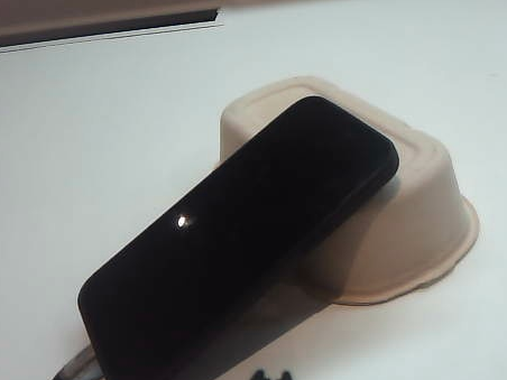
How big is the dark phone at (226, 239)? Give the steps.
Real size ≈ 16.5 cm
Edges: (99, 359), (356, 119)
Apparent size = sqrt((356 - 99)^2 + (359 - 119)^2) = 352 px
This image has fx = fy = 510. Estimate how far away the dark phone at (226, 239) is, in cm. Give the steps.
Distance from the camera = focal length * real size / apparent size = 510 * 16.5 / 352 = 23.9 cm
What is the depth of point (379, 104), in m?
0.426
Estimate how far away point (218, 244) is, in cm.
24.2
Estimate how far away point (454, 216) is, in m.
0.278
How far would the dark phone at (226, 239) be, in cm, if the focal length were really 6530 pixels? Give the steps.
Distance from the camera = focal length * real size / apparent size = 6530 * 16.5 / 352 = 306.1 cm
